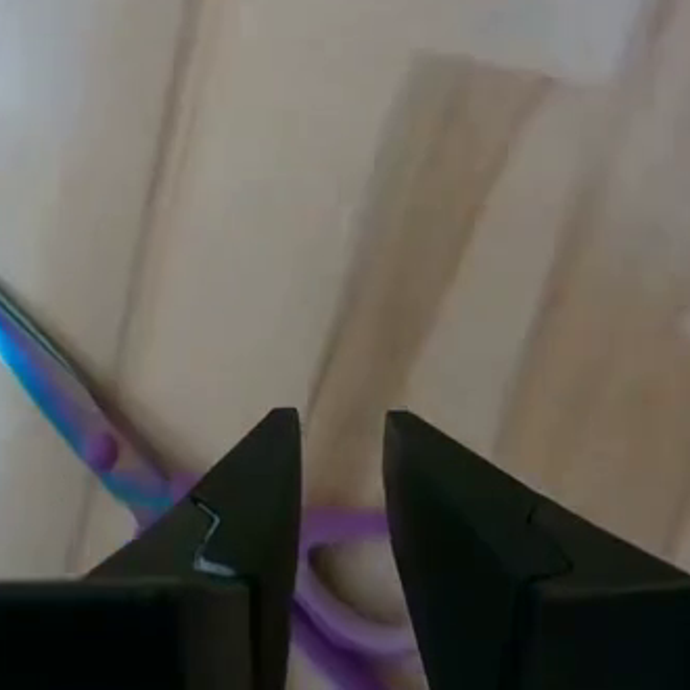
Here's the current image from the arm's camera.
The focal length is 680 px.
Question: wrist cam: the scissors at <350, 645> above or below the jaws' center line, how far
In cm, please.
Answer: About 6.7cm down.

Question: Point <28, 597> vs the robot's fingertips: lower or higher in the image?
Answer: Point <28, 597> is lower in the image.

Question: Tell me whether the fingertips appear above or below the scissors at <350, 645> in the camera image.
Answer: The fingertips appear above the scissors at <350, 645> in the camera image.

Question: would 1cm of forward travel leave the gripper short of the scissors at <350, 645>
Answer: Yes.

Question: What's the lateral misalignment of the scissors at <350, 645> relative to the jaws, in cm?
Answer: Estimate: 0.6cm to the right.

